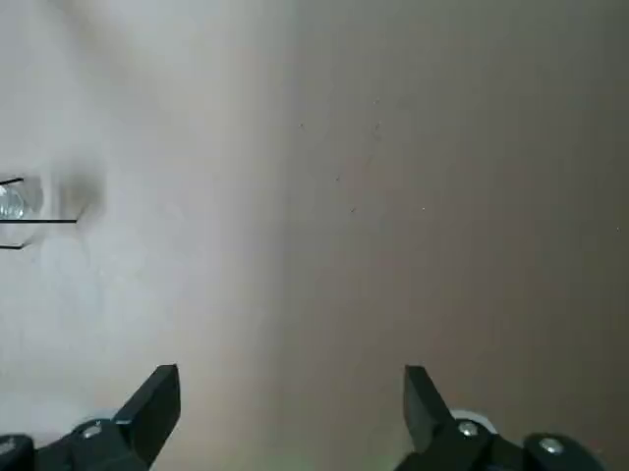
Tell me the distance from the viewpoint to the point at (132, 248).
63.1 centimetres.
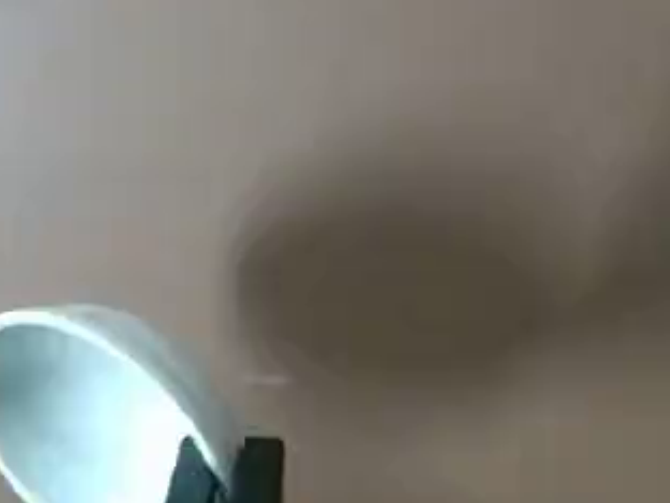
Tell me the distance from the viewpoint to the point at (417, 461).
21.1 centimetres.
